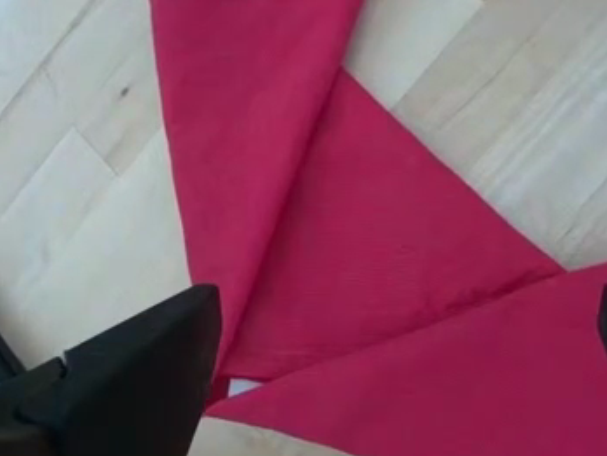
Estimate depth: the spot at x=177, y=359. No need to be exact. I'd say 0.09 m.
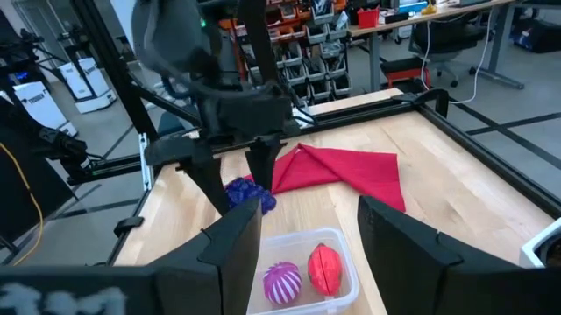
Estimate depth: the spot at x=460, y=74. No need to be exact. I'd say 3.23 m.
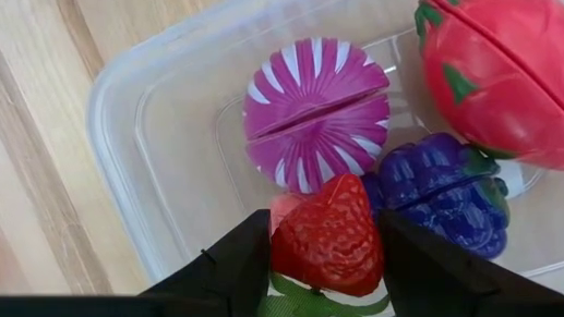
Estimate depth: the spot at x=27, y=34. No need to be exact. I'd say 0.17 m.
